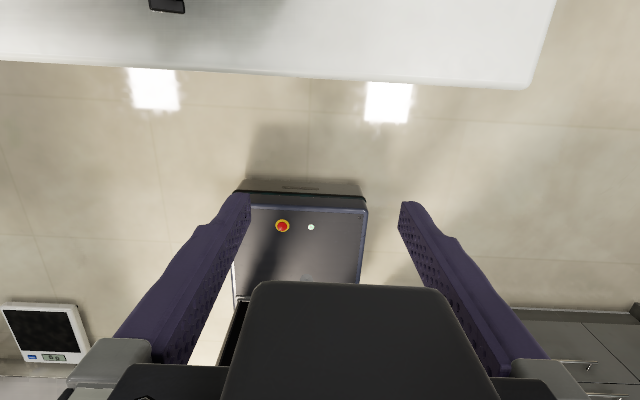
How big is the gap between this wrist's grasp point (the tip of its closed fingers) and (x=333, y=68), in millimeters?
165

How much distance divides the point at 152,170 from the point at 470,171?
1.283 meters

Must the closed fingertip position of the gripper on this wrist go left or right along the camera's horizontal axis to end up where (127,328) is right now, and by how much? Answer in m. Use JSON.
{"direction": "left", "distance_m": 0.052}

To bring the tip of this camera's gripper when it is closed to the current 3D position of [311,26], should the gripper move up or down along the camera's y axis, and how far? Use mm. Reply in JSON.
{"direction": "up", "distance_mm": 155}

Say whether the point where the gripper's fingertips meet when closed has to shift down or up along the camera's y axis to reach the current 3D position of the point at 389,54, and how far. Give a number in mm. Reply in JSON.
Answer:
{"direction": "up", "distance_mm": 135}

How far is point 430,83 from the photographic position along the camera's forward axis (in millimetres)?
285

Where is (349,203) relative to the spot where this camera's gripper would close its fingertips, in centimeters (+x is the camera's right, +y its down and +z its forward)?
(9.9, 0.6, 88.9)

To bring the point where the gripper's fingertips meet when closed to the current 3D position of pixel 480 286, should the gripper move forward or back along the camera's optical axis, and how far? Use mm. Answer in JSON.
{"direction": "back", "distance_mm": 67}

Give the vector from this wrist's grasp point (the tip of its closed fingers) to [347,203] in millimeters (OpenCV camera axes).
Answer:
(92, 6, 888)

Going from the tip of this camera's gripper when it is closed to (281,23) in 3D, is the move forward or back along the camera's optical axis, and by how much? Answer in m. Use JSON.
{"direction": "forward", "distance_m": 0.094}

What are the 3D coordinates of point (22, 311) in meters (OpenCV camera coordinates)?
(-1.418, 0.531, 1.464)

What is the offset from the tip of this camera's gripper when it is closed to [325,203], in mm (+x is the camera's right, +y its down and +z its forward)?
(16, 6, 878)

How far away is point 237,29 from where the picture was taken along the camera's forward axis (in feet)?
0.868

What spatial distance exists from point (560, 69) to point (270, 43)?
4.114 ft

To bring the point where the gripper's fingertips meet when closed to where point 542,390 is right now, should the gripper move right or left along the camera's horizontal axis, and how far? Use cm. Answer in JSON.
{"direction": "right", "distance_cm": 3.9}

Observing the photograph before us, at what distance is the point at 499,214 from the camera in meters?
1.317

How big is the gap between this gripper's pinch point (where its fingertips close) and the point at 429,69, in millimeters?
190

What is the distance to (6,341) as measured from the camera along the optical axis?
162.3 centimetres

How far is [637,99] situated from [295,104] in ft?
4.118

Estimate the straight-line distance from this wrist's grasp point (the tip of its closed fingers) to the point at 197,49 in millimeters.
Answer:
205
